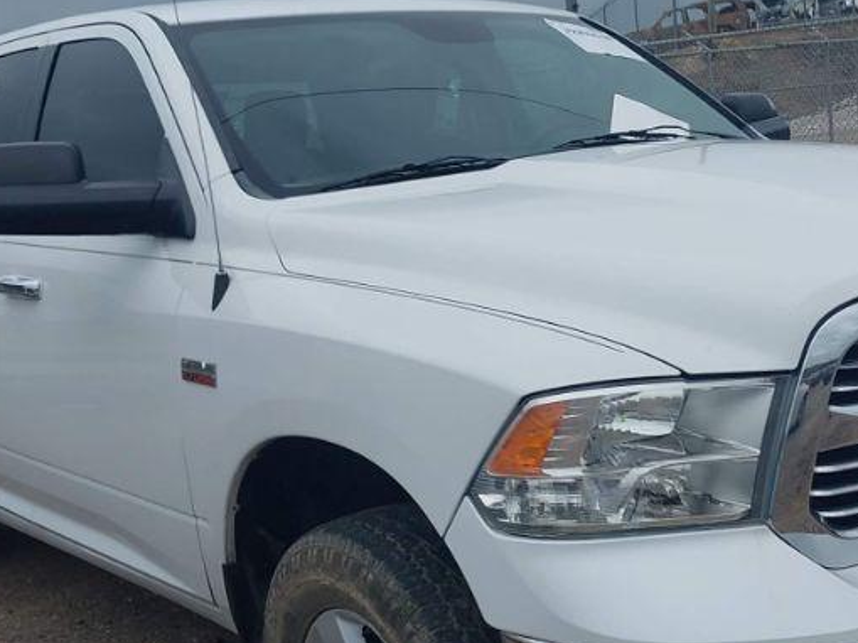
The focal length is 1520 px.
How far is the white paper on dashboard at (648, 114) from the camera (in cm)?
434.8
